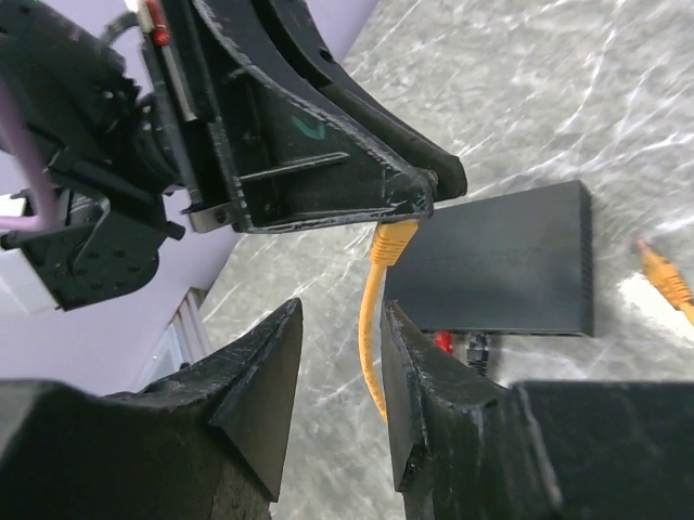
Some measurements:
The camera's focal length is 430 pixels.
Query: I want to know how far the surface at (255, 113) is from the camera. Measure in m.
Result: 0.171
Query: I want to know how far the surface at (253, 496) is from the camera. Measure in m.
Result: 0.085
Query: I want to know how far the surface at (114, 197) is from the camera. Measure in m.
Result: 0.233
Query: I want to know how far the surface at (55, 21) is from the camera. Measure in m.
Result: 0.193
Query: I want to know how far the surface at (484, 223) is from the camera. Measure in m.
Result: 0.316
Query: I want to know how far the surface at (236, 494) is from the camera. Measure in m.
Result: 0.075
